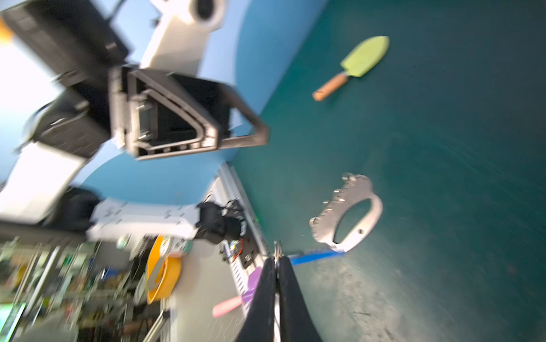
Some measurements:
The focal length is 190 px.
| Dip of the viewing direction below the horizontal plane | 40° |
